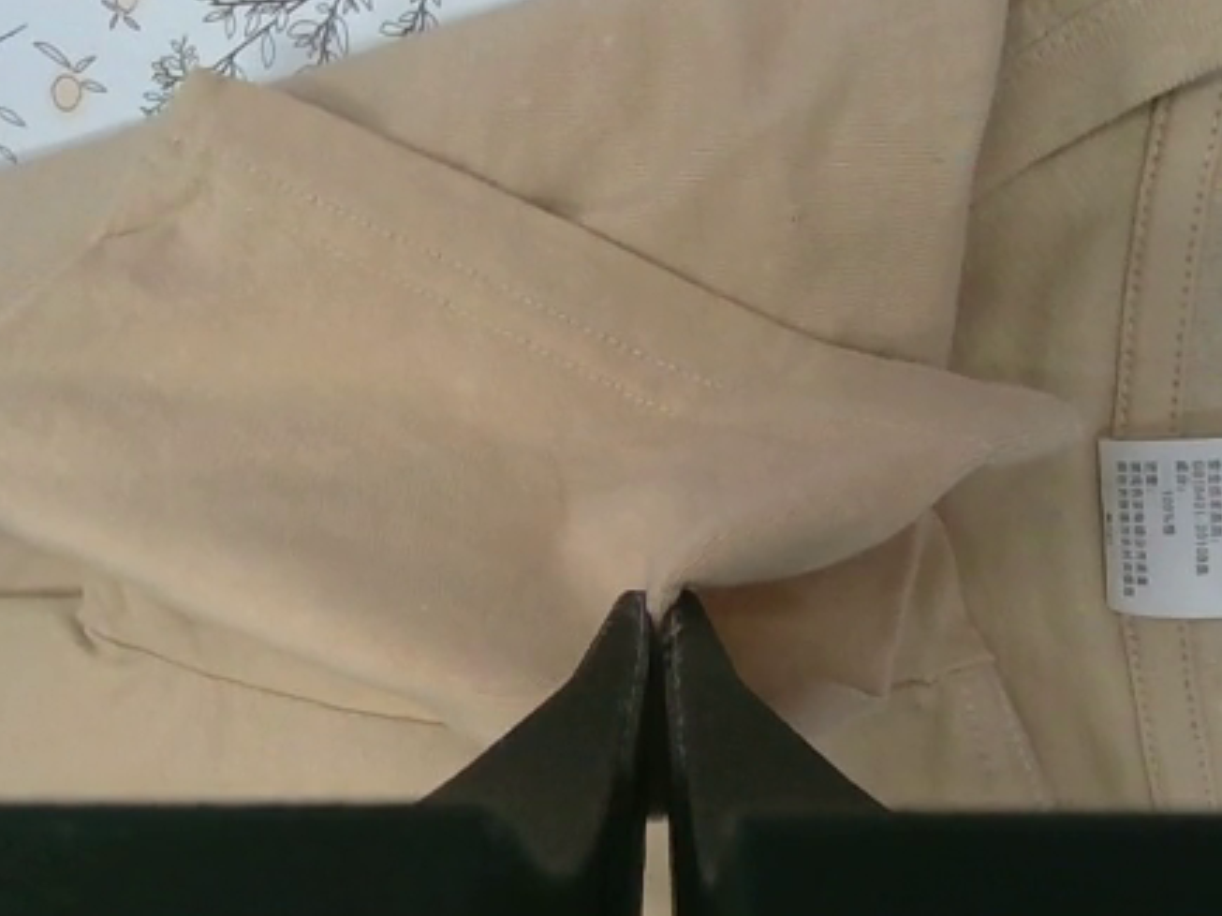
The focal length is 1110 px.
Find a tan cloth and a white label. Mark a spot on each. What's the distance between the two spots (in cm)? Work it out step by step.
Tan cloth: pixel (672, 273), depth ~ 19.8 cm
White label: pixel (1195, 507), depth ~ 18.9 cm
Difference in the image plane ~ 9.9 cm
Depth difference = 19.8 - 18.9 = 0.9 cm
Straight-line distance = sqrt(difference in the image plane**2 + depth difference**2) = sqrt(9.9**2 + 0.9**2) = 9.9 cm
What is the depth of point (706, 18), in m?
0.194
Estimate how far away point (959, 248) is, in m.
0.183
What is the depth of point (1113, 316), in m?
0.190
